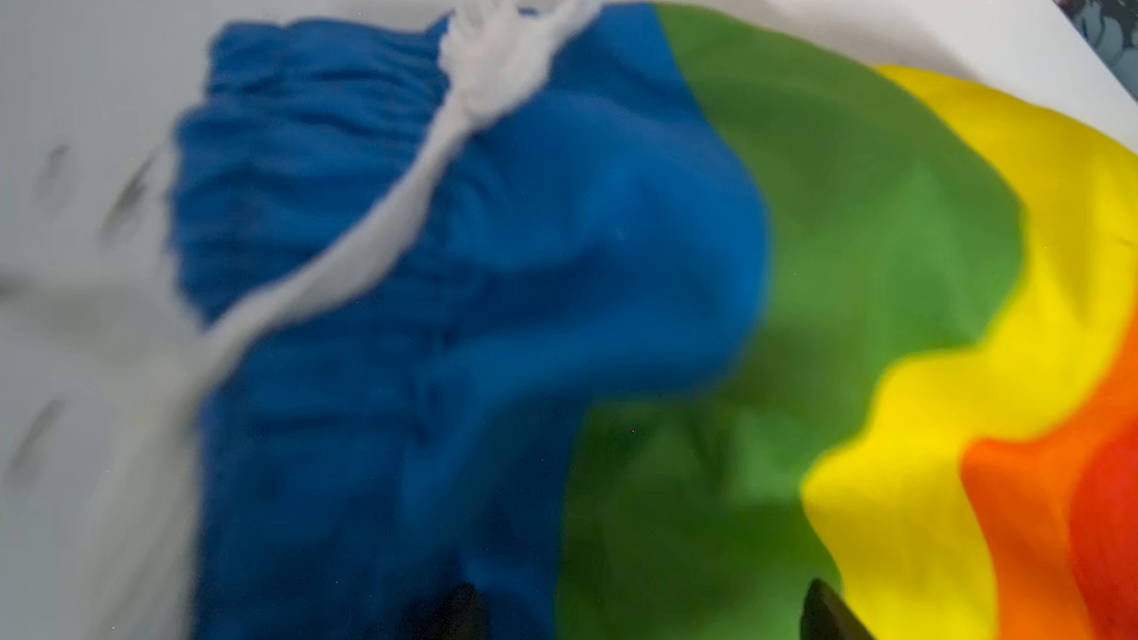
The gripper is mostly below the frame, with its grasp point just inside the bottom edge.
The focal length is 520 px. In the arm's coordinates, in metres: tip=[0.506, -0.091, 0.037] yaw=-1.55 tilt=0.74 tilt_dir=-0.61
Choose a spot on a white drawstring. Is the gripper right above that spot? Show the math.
White drawstring: at (137, 613)
Going straight down, the gripper lands at: (584, 567)
Gap right in the image ≈ -0.075 m
Gap up in the image ≈ 0.005 m (measured parallel to the ground, though from here the point appears below the landing spot)
Image right, in the arm's axes = (cos(yaw), sin(yaw)) = (cos(-1.55), sin(-1.55)) = (0.021, -1.000)
Image up, in the arm's axes = (-sin(yaw), cos(yaw)) = (1.000, 0.021)
Move = gap right × image right + gap up × image up = -0.075 × (0.021, -1.000) + 0.005 × (1.000, 0.021) = (0.003, 0.075) m
New position = tip + move = (0.506, -0.091) + (0.003, 0.075) = (0.509, -0.016) m
Distance to move = √(0.003² + 0.075²) = 0.075 m
Lined up (within 0.02 m)? 0.075 ≥ 0.02, so no
